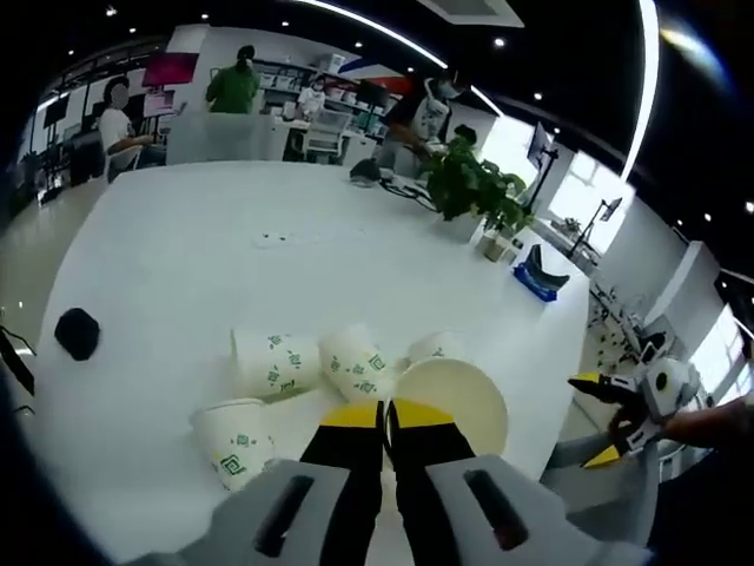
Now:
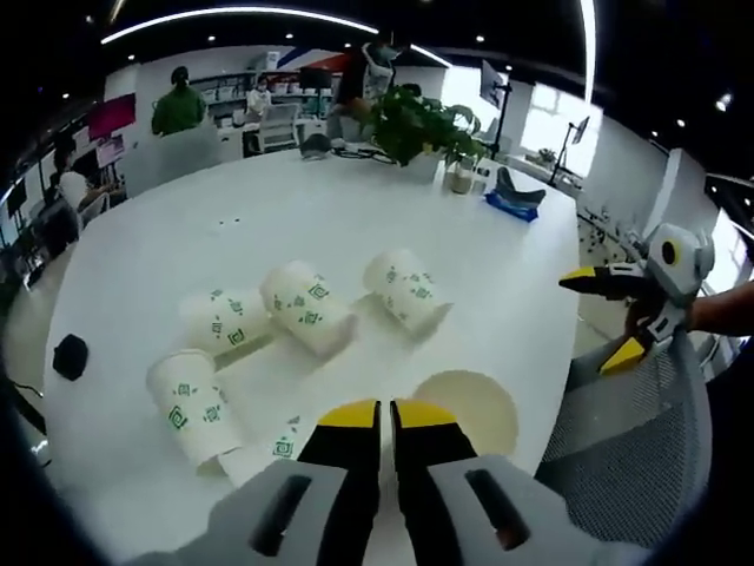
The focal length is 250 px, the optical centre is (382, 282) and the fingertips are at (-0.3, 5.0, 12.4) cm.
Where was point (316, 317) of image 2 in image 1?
[371, 388]
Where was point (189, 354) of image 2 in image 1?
[247, 404]
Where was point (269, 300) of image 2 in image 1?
[326, 357]
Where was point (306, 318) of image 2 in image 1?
[362, 386]
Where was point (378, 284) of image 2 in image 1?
[423, 359]
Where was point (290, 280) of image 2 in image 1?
[352, 345]
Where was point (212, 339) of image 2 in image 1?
[266, 386]
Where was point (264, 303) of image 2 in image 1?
[320, 358]
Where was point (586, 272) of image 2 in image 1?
[592, 378]
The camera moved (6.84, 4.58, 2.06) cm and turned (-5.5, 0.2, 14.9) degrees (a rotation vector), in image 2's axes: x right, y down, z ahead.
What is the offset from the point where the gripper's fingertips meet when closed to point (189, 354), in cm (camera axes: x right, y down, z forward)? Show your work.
In image 1: (247, 404)
Lens distortion: too large to triangulate
Depth ~ 14.1 cm
Right of the camera ~ -14.7 cm
Down from the camera ~ 5.4 cm
Offset = (right, down, depth) - fingertips = (-14.7, 5.4, 14.1) - (-0.3, 5.0, 12.4) = (-14.4, 0.4, 1.7) cm
If I closed now, would that point be between the fingertips? no
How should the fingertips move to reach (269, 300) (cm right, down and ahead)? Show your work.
In image 1: (326, 357)
Lens distortion: too large to triangulate
Depth ~ 21.6 cm
Right of the camera ~ -10.6 cm
Down from the camera ~ 1.6 cm
Offset = (right, down, depth) - fingertips = (-10.6, 1.6, 21.6) - (-0.3, 5.0, 12.4) = (-10.3, -3.4, 9.2) cm
If I closed now, would that point be between the fingertips? no
